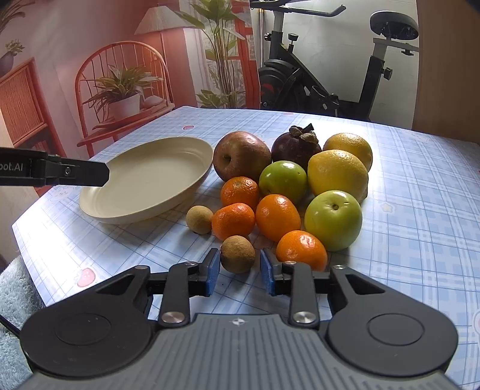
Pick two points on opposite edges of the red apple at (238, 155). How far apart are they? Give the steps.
Physical size ≈ 6.4 cm
Endpoints: (213, 155), (271, 157)
Size in pixels = √((271 - 213)² + (157 - 155)²) = 58 px
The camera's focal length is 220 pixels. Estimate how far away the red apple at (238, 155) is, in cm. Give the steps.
Distance from the camera = focal length × physical size / size in pixels = 220 × 6.4 / 58 = 24.3 cm
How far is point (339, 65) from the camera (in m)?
1.054
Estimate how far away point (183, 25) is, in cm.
75.3
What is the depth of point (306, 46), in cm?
114.0
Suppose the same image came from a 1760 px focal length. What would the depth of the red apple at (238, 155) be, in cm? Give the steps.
Distance from the camera = focal length × physical size / size in pixels = 1760 × 6.4 / 58 = 194.2 cm
